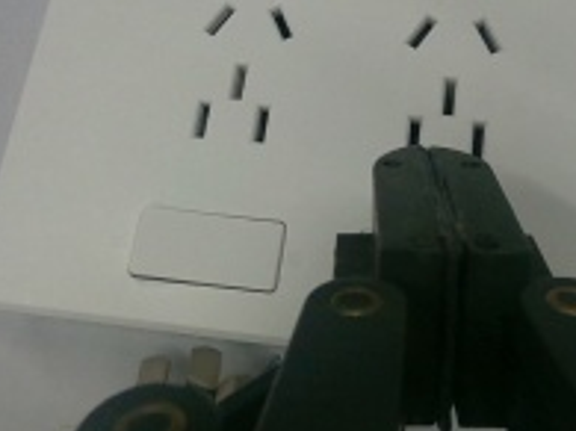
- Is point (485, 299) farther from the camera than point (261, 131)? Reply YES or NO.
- NO
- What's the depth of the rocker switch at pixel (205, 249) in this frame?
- 13.0 cm
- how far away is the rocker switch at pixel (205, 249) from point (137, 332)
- 3.8 cm
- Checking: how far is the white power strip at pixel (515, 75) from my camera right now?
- 12.5 cm
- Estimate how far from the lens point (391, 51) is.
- 13.1 cm
